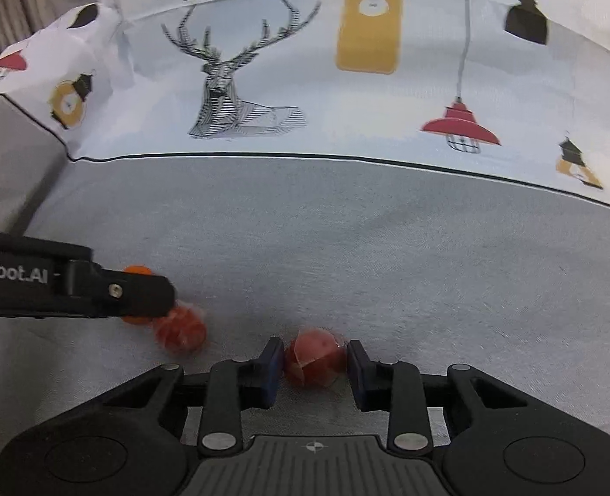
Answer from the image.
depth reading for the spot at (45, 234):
0.25 m
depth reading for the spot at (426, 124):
0.29 m
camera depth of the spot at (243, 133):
0.30 m
